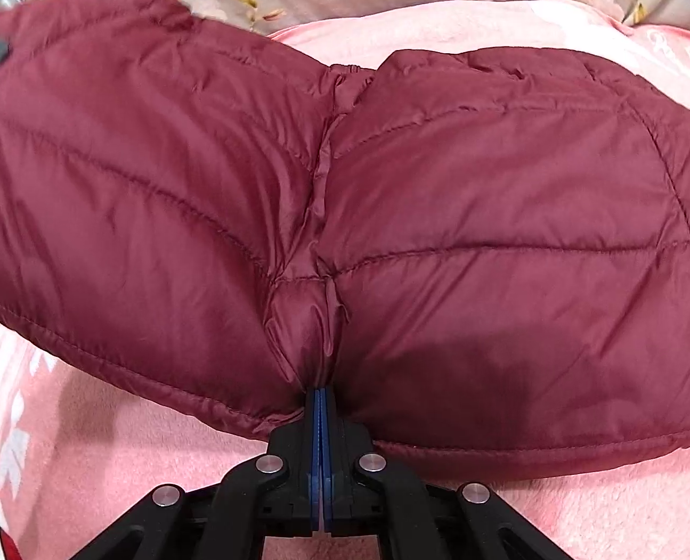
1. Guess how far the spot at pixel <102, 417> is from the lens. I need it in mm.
It's about 160 mm away.
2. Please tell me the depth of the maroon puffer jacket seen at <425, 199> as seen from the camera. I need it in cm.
Around 10.7 cm.
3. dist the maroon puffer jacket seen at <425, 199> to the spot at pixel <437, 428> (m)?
Estimated: 0.075 m.
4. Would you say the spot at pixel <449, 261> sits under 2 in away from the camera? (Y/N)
N
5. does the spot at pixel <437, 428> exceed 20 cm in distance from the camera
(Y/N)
N
